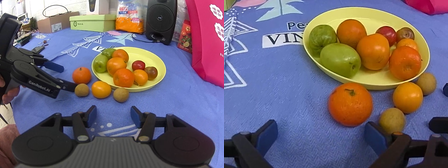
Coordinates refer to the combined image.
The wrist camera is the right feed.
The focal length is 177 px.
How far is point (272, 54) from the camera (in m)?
0.226
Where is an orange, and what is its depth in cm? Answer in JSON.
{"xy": [350, 107], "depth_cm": 14.6}
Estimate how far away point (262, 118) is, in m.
0.161
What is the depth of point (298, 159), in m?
0.136
